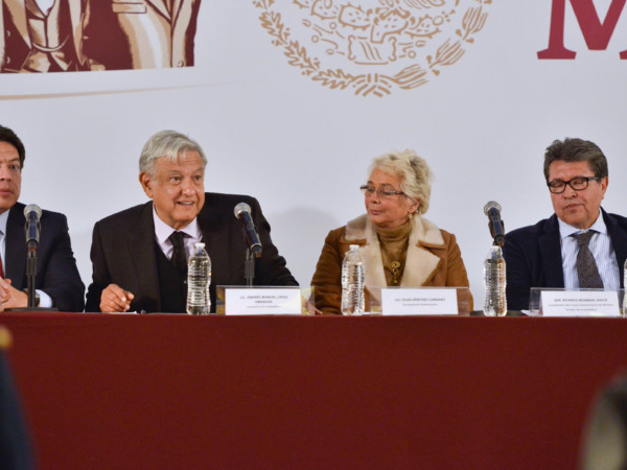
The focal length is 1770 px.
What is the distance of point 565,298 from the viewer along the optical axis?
5.20 meters

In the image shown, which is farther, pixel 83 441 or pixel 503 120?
pixel 503 120

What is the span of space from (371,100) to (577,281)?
5.31 ft

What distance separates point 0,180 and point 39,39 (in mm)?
1063

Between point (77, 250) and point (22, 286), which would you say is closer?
point (22, 286)

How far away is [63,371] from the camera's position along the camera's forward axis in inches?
190

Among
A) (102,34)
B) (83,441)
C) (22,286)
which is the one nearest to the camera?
(83,441)

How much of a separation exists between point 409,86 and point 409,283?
1519 millimetres

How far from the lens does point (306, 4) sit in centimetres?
820

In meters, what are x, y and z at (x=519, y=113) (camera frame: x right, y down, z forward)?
(0.96, -0.57, 8.29)

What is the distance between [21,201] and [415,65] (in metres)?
1.92

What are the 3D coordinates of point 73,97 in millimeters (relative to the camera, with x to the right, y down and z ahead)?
(-1117, -640, 8240)

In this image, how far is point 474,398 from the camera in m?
4.85

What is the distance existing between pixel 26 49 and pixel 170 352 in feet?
12.0

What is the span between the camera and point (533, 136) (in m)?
8.30

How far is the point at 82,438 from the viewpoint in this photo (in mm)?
4791

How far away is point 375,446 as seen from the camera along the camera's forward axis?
191 inches

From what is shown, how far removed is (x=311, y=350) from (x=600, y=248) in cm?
263

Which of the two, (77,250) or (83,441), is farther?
(77,250)

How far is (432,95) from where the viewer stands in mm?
8268

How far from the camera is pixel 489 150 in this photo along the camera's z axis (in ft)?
27.2

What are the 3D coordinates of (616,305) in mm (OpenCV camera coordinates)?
(892, 208, 5242)

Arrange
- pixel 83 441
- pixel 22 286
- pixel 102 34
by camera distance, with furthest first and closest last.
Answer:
pixel 102 34
pixel 22 286
pixel 83 441
